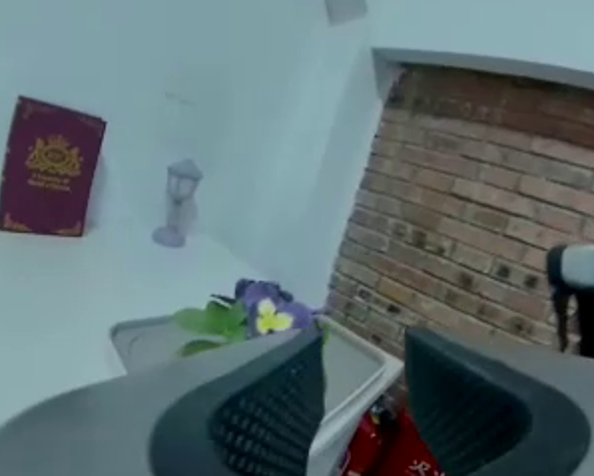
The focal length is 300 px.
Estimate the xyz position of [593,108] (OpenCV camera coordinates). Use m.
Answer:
(0.737, -0.303, 0.483)

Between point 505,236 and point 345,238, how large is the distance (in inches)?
19.12

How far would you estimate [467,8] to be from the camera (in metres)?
0.546

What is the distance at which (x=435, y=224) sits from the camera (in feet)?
2.569

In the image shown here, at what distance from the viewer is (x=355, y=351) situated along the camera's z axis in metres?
0.456

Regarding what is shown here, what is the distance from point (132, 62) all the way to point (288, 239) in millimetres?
577

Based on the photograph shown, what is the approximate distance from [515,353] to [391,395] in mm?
926

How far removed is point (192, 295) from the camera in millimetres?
519

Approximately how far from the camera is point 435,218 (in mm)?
784

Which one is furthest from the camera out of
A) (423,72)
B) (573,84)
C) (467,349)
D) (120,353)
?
(423,72)

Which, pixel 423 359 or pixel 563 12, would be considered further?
pixel 563 12

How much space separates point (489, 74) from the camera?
2.140 ft

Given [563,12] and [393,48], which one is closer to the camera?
[563,12]

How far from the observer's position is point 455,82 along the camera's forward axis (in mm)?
721

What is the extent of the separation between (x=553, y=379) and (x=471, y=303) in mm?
785

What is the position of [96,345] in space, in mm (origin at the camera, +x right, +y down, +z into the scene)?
(-238, 132, 337)

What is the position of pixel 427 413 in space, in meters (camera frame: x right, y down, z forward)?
(0.045, 0.067, 0.100)

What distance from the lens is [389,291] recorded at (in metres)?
0.875

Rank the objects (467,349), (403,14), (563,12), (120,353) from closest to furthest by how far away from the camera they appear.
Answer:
(467,349) → (120,353) → (563,12) → (403,14)

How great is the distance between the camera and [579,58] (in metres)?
0.400

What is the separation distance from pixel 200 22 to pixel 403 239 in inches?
30.24

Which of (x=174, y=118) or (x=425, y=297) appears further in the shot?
(x=425, y=297)

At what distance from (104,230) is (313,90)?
64.1cm
